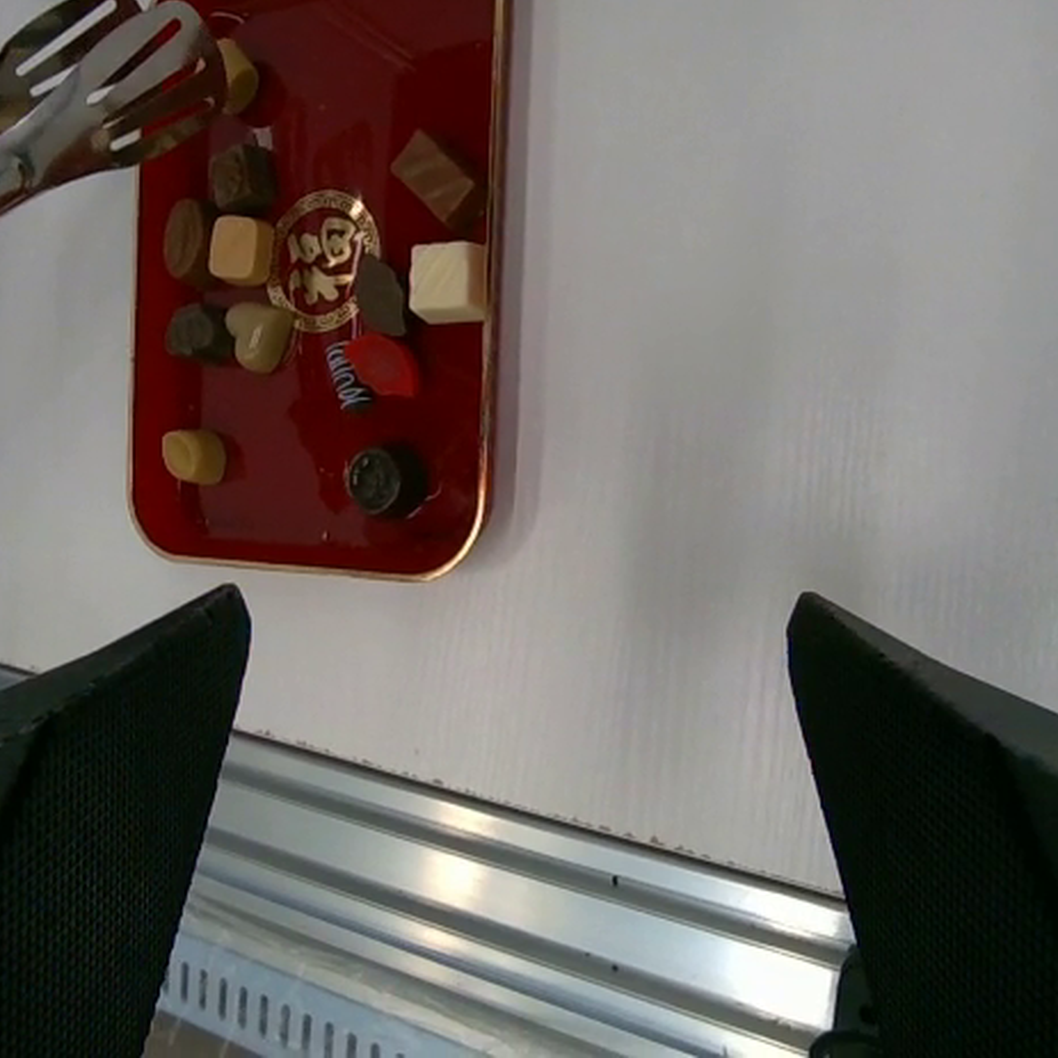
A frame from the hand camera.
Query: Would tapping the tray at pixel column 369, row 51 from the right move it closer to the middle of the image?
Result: no
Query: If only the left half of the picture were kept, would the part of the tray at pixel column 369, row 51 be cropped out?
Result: no
